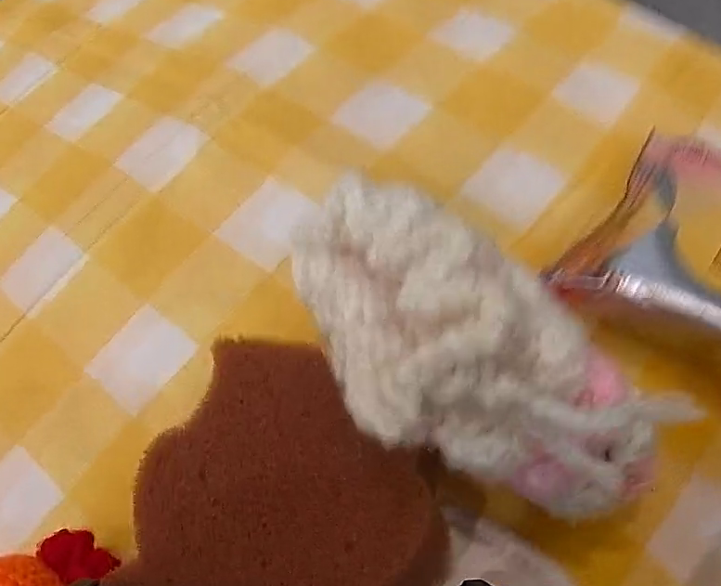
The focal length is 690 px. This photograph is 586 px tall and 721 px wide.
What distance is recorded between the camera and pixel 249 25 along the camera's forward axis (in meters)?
0.265

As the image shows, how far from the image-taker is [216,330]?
0.635ft

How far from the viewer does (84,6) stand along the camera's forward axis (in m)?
0.295

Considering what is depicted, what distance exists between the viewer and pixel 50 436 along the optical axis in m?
0.181

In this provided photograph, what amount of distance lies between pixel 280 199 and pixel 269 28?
0.091 meters

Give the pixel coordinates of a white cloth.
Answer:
(519, 579)

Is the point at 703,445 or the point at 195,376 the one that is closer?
the point at 703,445

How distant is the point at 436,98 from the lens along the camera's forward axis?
232mm

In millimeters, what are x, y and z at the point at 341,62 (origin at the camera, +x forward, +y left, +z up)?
(246, 5, 85)

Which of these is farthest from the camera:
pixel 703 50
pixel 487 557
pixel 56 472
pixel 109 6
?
pixel 109 6

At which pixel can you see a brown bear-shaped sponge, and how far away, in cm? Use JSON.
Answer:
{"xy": [268, 542], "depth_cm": 12.5}

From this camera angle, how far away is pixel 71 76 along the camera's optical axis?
26.6 centimetres

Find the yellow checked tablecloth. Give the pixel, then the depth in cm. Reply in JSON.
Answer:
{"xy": [110, 115], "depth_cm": 24.7}

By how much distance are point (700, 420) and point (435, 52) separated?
155 millimetres

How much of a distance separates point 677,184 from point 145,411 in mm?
155

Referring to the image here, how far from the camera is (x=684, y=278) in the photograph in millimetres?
149

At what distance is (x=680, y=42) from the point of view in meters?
0.243

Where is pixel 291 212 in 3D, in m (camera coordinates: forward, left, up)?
(0.211, 0.020, 0.025)

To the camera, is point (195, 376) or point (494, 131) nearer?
point (195, 376)

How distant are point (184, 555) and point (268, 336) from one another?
7.9 cm
